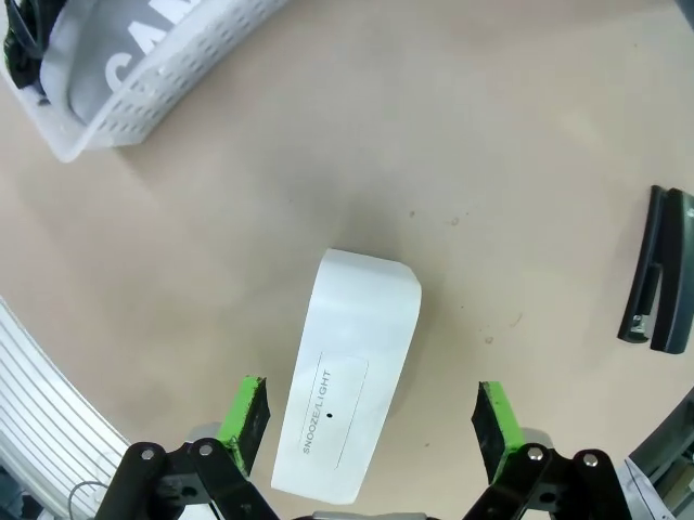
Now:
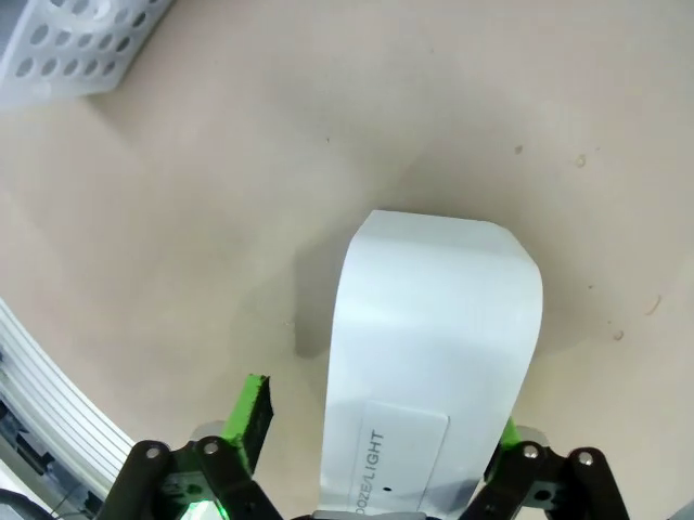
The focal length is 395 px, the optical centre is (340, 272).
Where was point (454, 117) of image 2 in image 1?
[373, 193]
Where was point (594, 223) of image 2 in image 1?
[464, 263]
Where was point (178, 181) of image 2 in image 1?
[184, 219]
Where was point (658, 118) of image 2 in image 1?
[515, 193]
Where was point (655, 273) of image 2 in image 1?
[512, 297]
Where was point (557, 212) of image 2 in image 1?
[438, 255]
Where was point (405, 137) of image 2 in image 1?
[341, 204]
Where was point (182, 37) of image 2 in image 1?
[198, 117]
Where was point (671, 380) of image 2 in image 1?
[538, 377]
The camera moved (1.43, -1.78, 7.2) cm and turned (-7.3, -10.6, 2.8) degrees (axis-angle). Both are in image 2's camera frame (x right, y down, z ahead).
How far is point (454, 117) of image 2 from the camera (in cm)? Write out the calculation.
Match in image 1: (373, 193)
Lens distortion: too large to triangulate
Depth ≈ 11.9 cm
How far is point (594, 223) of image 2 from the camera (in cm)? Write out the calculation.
Match in image 1: (464, 263)
Lens distortion: too large to triangulate
Depth ≈ 12.0 cm
